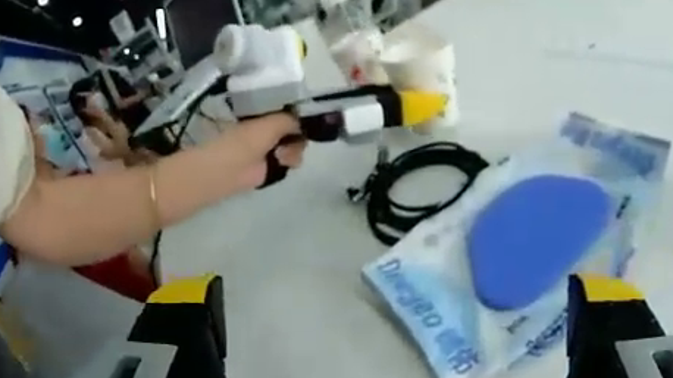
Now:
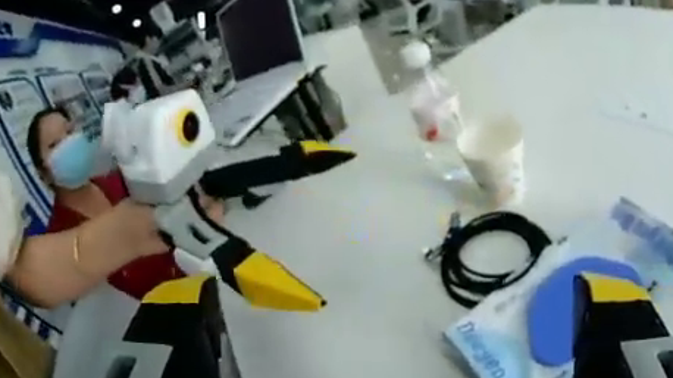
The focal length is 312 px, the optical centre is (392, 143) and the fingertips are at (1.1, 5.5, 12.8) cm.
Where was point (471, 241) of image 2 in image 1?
[402, 178]
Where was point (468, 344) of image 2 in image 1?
[390, 285]
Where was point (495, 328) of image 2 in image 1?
[426, 265]
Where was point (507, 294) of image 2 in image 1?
[439, 225]
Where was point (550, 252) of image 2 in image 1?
[489, 173]
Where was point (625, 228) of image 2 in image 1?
[580, 143]
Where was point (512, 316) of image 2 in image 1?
[447, 251]
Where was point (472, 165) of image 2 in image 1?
[391, 68]
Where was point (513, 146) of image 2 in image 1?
[440, 49]
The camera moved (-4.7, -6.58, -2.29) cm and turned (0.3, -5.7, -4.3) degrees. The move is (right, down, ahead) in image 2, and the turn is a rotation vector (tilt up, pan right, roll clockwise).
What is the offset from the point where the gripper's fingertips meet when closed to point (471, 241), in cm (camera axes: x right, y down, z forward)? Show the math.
In image 1: (402, 178)
Lens distortion: too large to triangulate
Depth ~ 30.7 cm
Right of the camera ~ 8.3 cm
Down from the camera ~ 10.2 cm
Offset = (right, down, depth) - fingertips = (8.3, 10.2, 30.7) - (1.1, 5.5, 12.8) = (7.2, 4.7, 17.9) cm
Is that point where the fingertips would close? no
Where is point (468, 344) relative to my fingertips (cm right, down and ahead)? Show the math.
In image 1: (390, 285)
Lens distortion: too large to triangulate
Depth ~ 19.3 cm
Right of the camera ~ 5.6 cm
Down from the camera ~ 15.0 cm
Offset = (right, down, depth) - fingertips = (5.6, 15.0, 19.3) - (1.1, 5.5, 12.8) = (4.5, 9.5, 6.5) cm
Is that point where the fingertips would close? no
